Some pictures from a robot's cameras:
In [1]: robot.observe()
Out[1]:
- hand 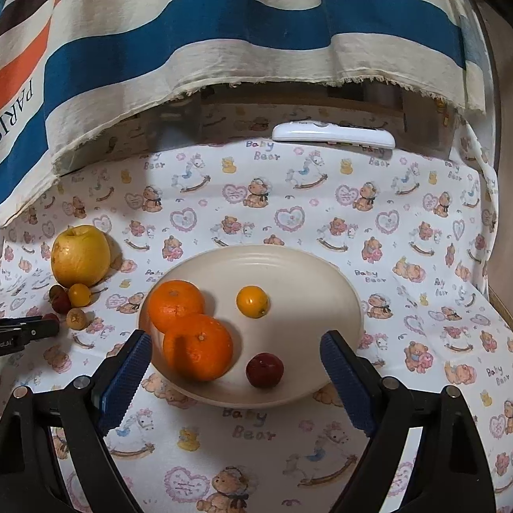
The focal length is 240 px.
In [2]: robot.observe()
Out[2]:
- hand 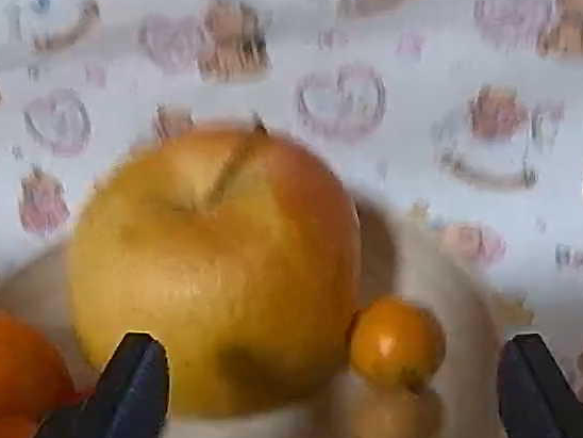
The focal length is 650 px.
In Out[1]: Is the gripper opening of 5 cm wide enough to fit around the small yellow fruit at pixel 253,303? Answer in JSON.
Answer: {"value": true}
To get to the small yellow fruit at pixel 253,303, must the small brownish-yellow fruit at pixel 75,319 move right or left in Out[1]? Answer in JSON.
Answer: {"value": "right"}
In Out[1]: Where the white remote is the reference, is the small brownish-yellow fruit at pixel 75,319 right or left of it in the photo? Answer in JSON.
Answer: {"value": "left"}
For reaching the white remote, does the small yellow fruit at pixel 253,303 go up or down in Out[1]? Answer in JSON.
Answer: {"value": "up"}
